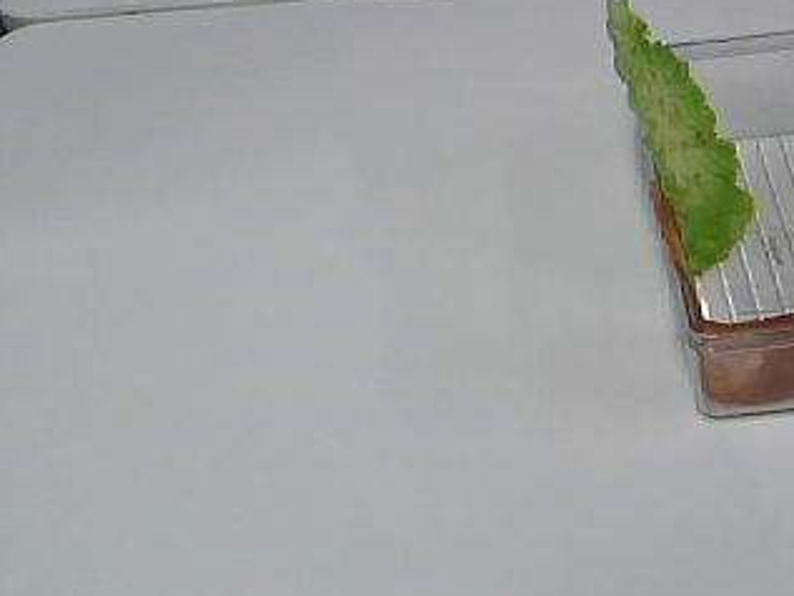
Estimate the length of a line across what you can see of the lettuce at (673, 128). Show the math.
True span: about 2.9 cm
Edge pixels: (645, 139), (713, 114)
Span in pixels = sqrt((713 - 645)^2 + (139 - 114)^2) = 72 px
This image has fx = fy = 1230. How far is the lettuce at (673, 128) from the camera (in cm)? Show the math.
Distance from the camera = focal length * true span / span in pixels = 1230 * 2.9 / 72 = 49.5 cm
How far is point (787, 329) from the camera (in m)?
0.436
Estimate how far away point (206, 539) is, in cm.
44.8
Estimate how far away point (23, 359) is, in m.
0.515
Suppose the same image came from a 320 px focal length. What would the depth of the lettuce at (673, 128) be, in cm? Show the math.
Distance from the camera = focal length * true span / span in pixels = 320 * 2.9 / 72 = 12.9 cm
